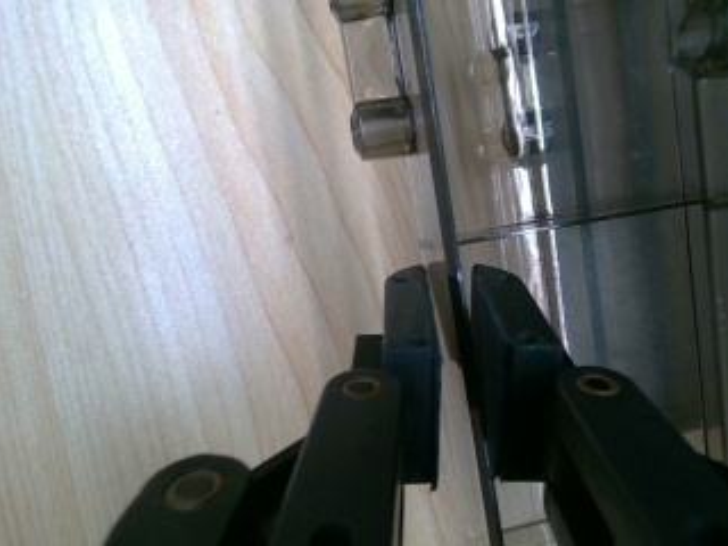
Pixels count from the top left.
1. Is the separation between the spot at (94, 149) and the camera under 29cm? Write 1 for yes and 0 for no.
1
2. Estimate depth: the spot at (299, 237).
Estimated at 14.8cm.
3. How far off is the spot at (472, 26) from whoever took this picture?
Close to 13.5cm.
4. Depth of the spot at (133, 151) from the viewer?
I'd say 14.3cm.
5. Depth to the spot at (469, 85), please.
Roughly 13.9cm.
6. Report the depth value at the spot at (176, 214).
14.5cm from the camera.
